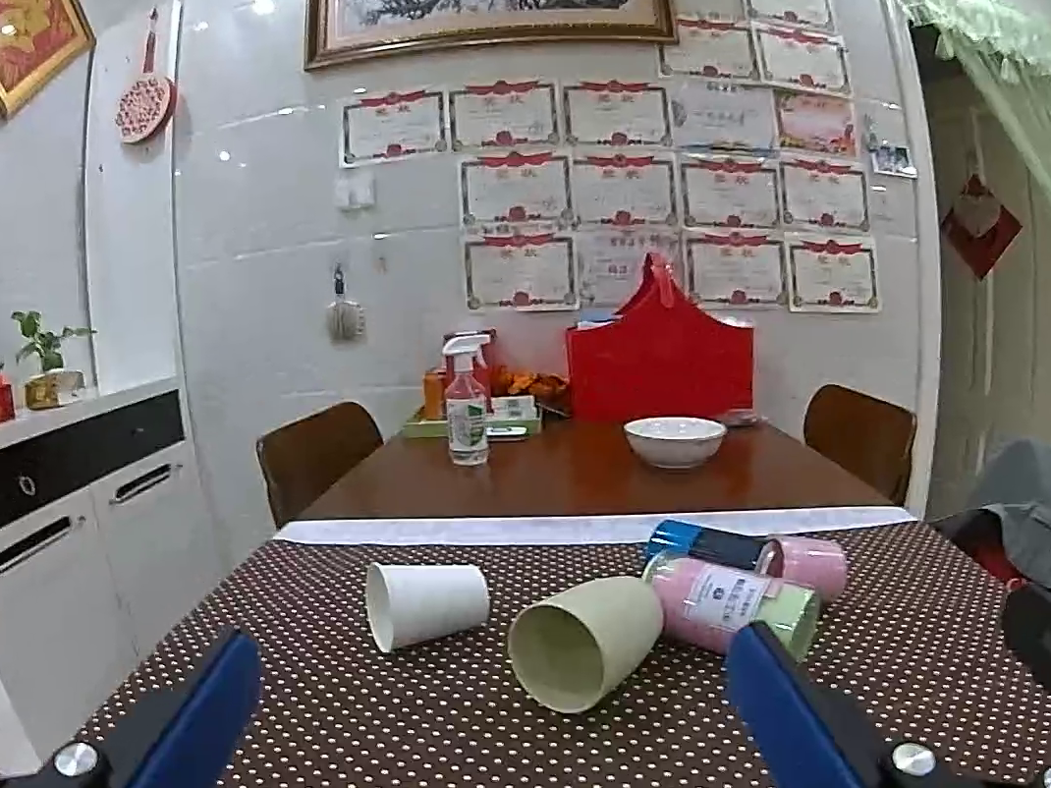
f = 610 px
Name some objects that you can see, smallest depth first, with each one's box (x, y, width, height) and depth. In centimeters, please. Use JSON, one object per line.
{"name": "white cup", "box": [508, 577, 155, 136], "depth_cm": 42.1}
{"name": "white cup", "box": [365, 563, 125, 90], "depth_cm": 45.3}
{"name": "pink cup", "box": [758, 536, 91, 65], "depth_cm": 45.6}
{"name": "white bowl", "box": [624, 417, 102, 53], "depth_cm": 90.1}
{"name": "brown chair", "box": [803, 384, 113, 120], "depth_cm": 100.7}
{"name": "clear spray bottle", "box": [443, 333, 46, 134], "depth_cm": 100.8}
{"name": "brown chair", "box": [256, 402, 126, 126], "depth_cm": 102.9}
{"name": "green potted plant", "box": [12, 310, 82, 100], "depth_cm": 108.9}

